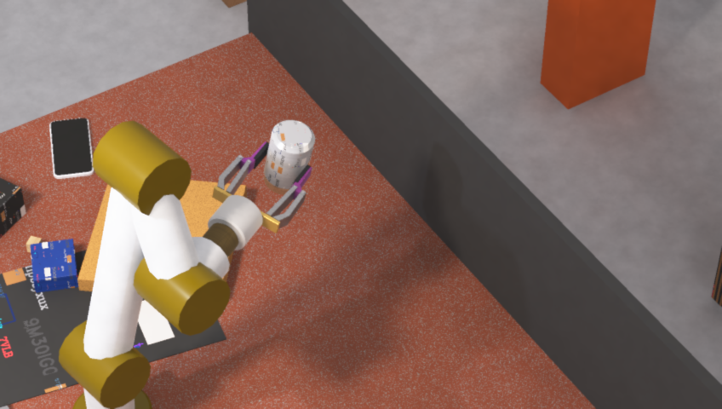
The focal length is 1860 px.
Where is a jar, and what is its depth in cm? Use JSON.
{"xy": [288, 154], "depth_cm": 275.1}
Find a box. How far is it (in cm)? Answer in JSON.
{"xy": [54, 265], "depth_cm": 305.4}
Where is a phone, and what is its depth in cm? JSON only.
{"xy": [71, 148], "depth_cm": 328.4}
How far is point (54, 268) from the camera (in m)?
3.05
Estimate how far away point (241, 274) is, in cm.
308.7
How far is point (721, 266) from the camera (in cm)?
418.0
